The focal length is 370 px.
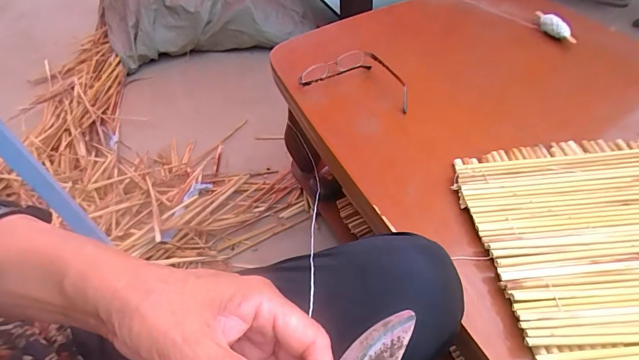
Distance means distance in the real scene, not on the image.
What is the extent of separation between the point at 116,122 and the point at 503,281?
3.894 ft

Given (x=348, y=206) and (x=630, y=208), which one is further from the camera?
(x=348, y=206)

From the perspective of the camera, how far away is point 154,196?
89.5cm

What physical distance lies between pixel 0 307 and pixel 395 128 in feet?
1.520

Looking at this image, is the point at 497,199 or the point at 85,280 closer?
the point at 85,280

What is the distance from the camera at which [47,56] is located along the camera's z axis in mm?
1543

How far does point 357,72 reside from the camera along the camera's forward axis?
23.81 inches

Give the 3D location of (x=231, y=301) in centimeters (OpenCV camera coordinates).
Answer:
(-4.9, 6.8, 20.4)

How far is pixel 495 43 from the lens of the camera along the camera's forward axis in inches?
26.91

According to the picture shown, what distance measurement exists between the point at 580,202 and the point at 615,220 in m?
0.036

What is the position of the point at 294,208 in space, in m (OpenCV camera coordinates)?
(-0.061, 0.071, 0.906)

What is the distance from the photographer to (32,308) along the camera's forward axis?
0.222 m

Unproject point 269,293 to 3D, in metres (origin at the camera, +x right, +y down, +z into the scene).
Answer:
(-0.029, 0.066, 0.214)

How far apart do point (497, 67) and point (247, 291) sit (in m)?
0.682

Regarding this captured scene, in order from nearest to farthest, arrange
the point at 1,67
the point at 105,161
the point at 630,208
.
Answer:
the point at 630,208
the point at 105,161
the point at 1,67

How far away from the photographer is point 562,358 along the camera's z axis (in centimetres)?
30.3

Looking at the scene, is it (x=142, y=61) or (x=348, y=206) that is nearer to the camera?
(x=348, y=206)

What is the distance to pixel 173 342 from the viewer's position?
175 mm

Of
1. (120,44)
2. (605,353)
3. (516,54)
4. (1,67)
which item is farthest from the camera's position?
(1,67)

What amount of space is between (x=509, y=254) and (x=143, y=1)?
130.7cm

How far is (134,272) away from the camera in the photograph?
206 millimetres

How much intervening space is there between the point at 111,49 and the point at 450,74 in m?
1.196

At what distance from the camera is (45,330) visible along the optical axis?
0.297 meters
